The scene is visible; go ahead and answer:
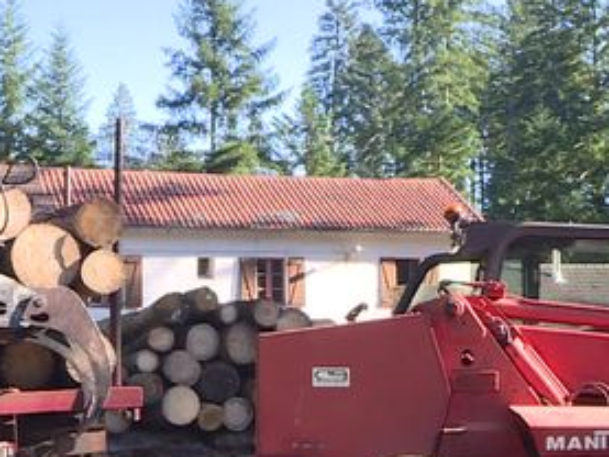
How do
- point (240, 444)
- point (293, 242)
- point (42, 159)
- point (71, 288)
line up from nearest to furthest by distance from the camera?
point (71, 288) → point (240, 444) → point (293, 242) → point (42, 159)

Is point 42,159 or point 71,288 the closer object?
point 71,288

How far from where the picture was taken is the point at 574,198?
45652mm

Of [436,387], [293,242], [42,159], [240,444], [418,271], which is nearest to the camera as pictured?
[436,387]

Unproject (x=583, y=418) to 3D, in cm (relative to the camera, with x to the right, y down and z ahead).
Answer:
(142, 97, 604)

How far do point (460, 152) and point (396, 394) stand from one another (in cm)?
4954

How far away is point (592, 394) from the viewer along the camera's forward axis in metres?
6.53

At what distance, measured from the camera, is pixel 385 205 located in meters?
37.4

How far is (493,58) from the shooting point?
6108cm

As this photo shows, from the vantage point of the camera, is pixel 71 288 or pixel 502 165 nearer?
pixel 71 288

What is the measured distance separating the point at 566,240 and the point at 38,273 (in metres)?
4.19

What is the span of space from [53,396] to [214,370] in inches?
280

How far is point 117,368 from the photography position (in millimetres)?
10994

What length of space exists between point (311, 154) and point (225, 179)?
20031 millimetres

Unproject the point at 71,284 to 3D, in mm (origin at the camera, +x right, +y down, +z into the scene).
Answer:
(-1809, 441, 9726)

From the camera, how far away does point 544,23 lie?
159ft

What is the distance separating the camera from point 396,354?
21.3 feet

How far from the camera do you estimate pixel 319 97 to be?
67.1 meters

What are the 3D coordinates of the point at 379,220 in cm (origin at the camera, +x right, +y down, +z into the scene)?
(223, -23, 3606)

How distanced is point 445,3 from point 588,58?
12757mm

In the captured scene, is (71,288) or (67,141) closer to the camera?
(71,288)

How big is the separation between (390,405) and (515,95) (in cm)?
4396

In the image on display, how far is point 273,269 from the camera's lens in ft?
116
